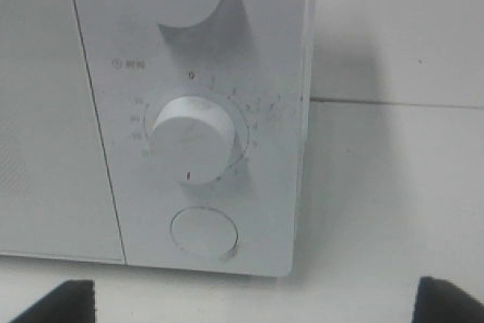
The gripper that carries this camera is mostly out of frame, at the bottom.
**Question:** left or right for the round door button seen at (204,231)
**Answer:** Left.

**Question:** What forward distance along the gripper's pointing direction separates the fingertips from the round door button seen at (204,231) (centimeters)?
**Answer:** 15.6 cm forward.

